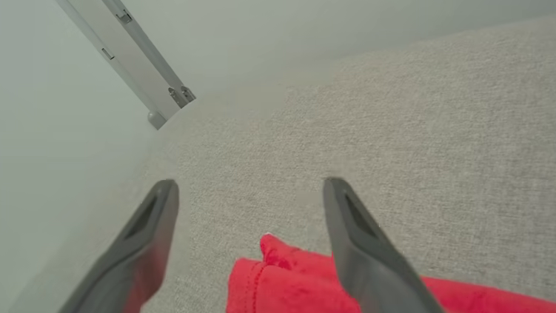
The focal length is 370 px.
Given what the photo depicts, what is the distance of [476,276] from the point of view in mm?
184

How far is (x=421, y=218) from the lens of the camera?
0.220m

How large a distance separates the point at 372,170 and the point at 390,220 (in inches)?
1.85

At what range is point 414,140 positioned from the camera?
0.878ft

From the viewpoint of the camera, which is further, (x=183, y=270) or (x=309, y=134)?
(x=309, y=134)

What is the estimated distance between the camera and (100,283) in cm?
7.1

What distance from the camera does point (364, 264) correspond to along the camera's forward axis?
8.0 centimetres

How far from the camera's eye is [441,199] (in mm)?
223

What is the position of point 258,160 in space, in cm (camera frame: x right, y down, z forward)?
(-1.9, 0.4, 34.5)

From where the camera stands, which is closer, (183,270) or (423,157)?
(423,157)

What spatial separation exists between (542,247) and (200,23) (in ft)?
2.852

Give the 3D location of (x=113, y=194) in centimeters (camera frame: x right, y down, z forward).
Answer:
(-22.3, 5.2, 47.6)

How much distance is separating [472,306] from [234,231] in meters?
0.173

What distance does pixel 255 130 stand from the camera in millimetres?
397

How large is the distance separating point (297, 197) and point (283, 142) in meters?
0.080

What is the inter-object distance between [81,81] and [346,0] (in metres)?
0.664

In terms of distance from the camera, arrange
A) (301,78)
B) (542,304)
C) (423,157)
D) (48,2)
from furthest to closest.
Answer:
1. (48,2)
2. (301,78)
3. (423,157)
4. (542,304)

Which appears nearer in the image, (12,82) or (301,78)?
(301,78)

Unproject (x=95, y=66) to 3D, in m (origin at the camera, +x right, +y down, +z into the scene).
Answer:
(-0.497, -0.245, 0.948)

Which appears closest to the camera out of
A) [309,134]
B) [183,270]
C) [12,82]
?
[183,270]

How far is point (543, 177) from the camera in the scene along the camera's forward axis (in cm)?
20.4

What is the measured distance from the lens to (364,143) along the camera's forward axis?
0.959 feet

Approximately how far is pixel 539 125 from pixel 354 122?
126 mm
